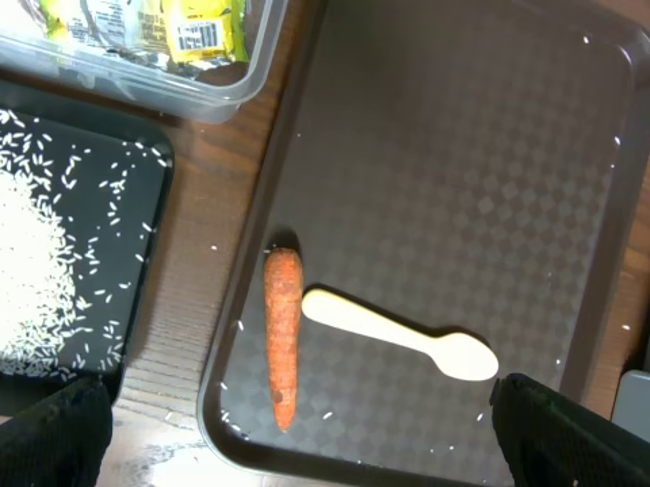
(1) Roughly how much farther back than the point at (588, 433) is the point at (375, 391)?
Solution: approx. 10.5 in
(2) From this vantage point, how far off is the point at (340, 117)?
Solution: approx. 12.7 in
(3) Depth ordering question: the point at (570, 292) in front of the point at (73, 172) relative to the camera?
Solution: no
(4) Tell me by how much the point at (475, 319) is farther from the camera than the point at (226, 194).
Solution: approx. 1.9 in
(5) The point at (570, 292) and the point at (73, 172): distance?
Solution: approx. 15.4 in
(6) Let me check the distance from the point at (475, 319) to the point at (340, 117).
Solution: approx. 7.5 in
